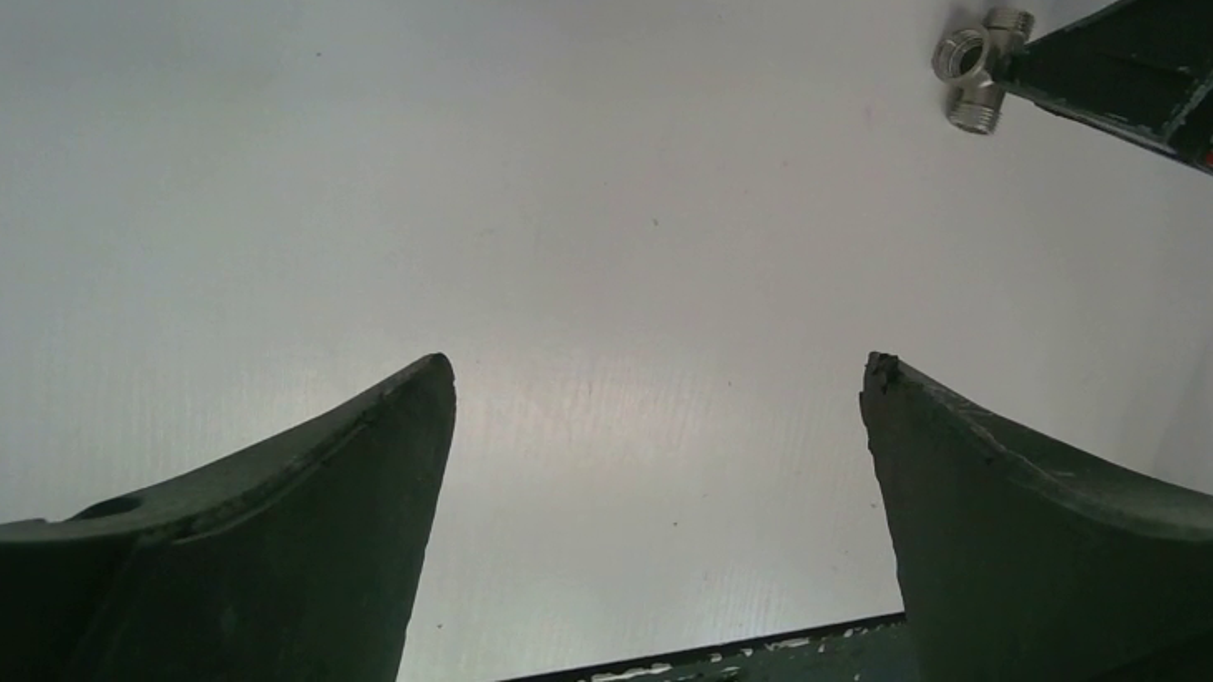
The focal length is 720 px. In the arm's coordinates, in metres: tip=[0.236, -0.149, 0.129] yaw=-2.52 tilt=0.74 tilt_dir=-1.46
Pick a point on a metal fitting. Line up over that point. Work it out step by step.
Metal fitting: at (976, 50)
Spot straight below the gripper: (523, 259)
Offset right in the picture ≈ 0.193 m
Offset up in the picture ≈ 0.076 m
Picture right, in the arm's axes = (cos(yaw), sin(yaw)) = (cos(-2.52), sin(-2.52)) = (-0.813, -0.582)
Picture up, in the arm's axes = (-sin(yaw), cos(yaw)) = (0.582, -0.813)
Move = offset right * picture right + offset up * picture up = 0.193 * (-0.813, -0.582) + 0.076 * (0.582, -0.813) = (-0.113, -0.174) m
Target = tip + move = (0.236, -0.149) + (-0.113, -0.174) = (0.123, -0.323) m
Distance to move = sqrt((-0.113)^2 + (-0.174)^2) = 0.207 m
Lined up already (within 0.02 m)? 0.207 >= 0.02, so no
